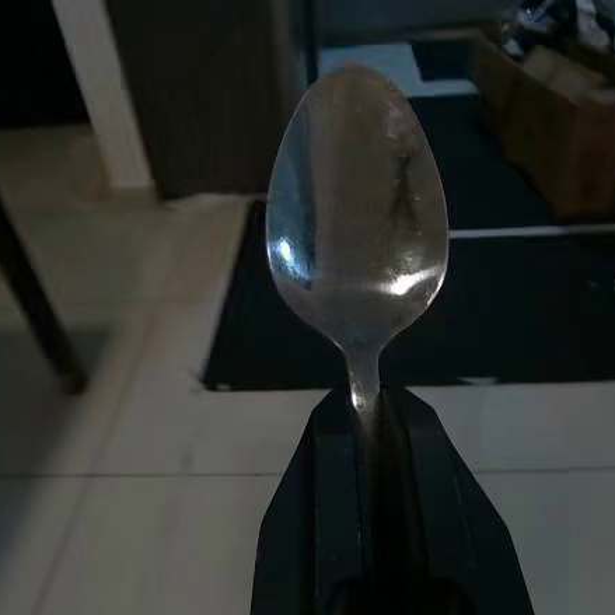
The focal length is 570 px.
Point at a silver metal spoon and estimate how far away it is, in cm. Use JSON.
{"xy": [356, 231], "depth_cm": 11.7}
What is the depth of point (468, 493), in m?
0.078
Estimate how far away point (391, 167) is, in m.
0.119
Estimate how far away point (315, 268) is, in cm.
11.9
